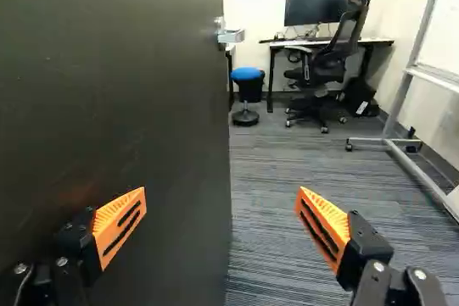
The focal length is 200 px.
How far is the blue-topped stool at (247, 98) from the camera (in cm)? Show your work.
Actual size ≈ 61.5 cm
Endpoints: (247, 67), (247, 125)
Apparent size = 125 - 67 = 58 px
Depth = focal length · actual size / apparent size = 200 · 61.5 / 58 = 212.1 cm
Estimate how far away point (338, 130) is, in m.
2.060
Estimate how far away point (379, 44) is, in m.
2.065
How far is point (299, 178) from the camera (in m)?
1.481
